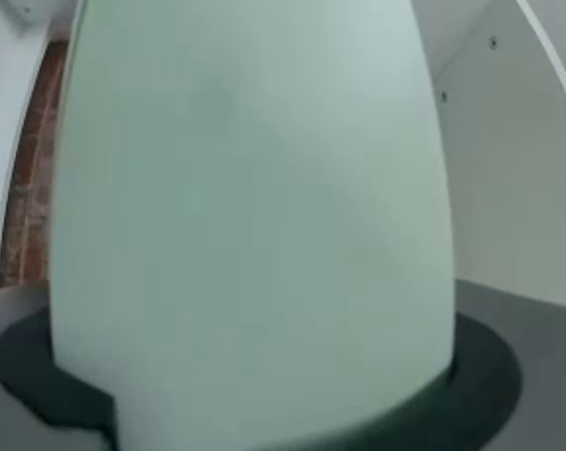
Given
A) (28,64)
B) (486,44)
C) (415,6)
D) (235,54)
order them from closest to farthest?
(235,54), (415,6), (486,44), (28,64)

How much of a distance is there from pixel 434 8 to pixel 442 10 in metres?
0.012

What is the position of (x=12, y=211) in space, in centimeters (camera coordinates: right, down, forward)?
(-56.0, 1.4, 49.6)

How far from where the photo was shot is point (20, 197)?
0.499m

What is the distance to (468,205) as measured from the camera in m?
0.386

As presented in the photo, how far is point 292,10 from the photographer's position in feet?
0.167

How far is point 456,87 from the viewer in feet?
1.149

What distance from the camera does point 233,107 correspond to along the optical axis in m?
0.052

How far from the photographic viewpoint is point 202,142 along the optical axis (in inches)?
2.05

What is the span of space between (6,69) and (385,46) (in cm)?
76.3

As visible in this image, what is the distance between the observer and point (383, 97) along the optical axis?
56 millimetres

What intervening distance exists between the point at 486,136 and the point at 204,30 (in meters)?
0.382

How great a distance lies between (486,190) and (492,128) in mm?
76

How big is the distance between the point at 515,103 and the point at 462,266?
242 mm

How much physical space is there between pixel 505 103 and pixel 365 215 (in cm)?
33.5

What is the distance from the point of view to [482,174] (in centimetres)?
34.5

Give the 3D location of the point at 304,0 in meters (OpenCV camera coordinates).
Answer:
(0.006, -0.047, 0.051)

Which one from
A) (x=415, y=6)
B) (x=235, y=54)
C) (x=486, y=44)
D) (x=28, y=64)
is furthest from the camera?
(x=28, y=64)

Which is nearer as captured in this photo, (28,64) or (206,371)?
(206,371)

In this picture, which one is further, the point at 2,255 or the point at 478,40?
the point at 2,255

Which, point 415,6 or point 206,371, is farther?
point 415,6

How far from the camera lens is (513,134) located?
0.274 meters

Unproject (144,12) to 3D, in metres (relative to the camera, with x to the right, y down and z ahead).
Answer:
(-0.028, -0.042, 0.045)
